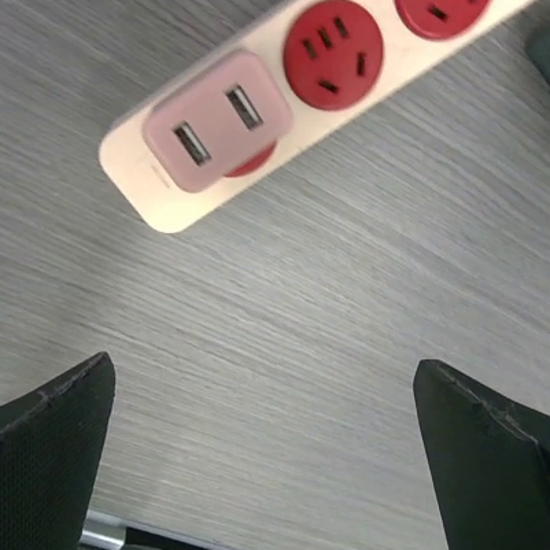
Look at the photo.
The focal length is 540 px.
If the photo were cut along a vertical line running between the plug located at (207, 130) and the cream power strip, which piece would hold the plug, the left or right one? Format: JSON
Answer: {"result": "left"}
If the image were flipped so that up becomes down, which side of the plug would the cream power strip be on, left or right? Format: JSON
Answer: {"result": "right"}
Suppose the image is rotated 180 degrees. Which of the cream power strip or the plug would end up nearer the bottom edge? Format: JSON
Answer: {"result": "the cream power strip"}
